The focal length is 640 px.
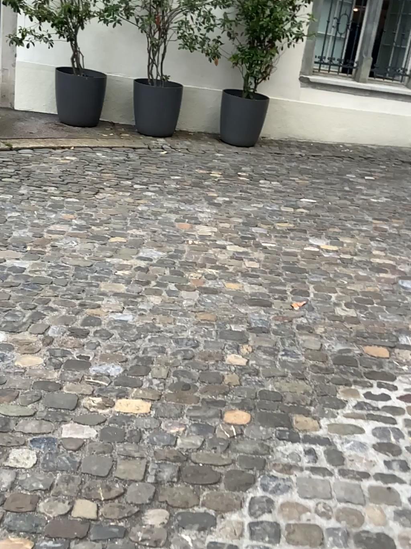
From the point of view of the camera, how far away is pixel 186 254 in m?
3.79

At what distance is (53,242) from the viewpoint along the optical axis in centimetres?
375

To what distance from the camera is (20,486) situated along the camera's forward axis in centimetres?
190

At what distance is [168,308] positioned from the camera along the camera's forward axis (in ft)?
10.2

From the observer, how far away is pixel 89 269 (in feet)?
11.3

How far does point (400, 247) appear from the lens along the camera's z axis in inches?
170

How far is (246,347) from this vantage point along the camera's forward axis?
2817 mm

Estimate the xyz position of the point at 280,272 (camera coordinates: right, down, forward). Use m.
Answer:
(0.43, -0.01, 3.66)

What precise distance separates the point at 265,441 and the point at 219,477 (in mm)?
254

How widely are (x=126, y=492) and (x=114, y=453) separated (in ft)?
0.60

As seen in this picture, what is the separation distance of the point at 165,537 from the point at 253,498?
0.31m

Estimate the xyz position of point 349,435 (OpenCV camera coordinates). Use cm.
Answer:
(51, 57, 228)

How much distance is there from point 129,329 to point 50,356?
0.40 metres

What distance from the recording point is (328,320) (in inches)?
124

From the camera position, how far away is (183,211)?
453cm

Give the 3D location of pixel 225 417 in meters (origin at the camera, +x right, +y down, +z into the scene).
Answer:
(0.07, 0.51, 2.32)
